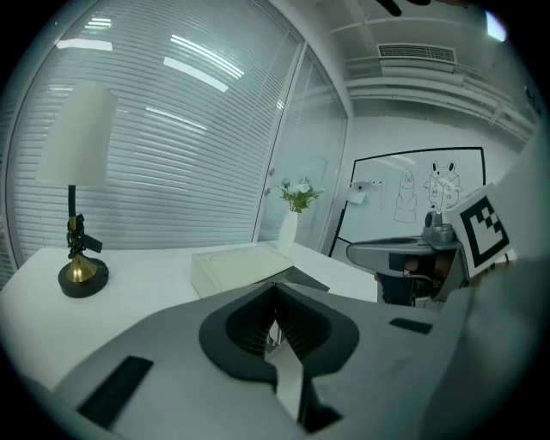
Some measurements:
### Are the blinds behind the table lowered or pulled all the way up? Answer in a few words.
They are lowered.

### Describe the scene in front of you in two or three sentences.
A white table stands beside glass panels with blinds, holding a table lamp on the left and a vase of flowers further back. Beyond it there is a whiteboard with cartoon-like drawings on the wall. Your gripper is in the foreground, and a black-and-white square marker is on the right.

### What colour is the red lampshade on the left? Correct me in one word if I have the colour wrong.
White

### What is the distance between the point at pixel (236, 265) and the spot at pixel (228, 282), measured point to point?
About 0.066 m apart.

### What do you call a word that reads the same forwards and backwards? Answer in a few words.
A palindrome

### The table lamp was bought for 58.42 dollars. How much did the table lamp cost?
The table lamp cost 58.42 dollars.

